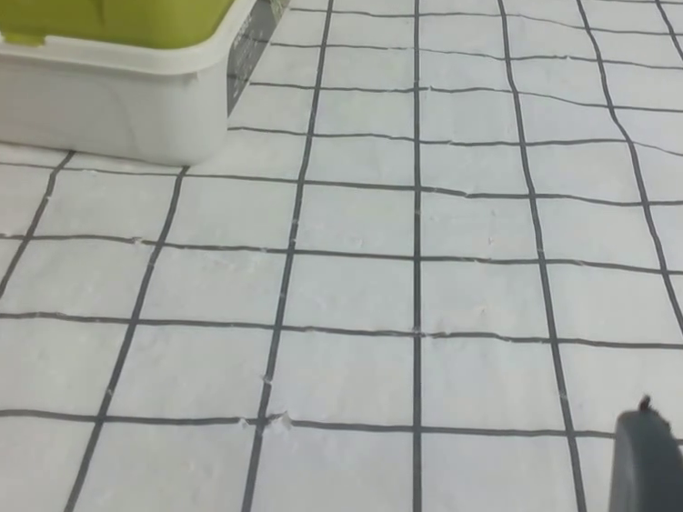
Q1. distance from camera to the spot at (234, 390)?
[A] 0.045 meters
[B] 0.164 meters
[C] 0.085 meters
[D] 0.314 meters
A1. D

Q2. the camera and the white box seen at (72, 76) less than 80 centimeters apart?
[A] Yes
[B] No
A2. A

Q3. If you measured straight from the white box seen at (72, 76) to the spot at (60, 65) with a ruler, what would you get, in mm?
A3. 7 millimeters.

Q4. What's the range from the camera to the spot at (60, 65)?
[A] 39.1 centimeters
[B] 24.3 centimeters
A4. A

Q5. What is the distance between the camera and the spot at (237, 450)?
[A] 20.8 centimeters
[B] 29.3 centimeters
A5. B

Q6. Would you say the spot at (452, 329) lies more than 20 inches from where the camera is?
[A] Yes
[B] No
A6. B

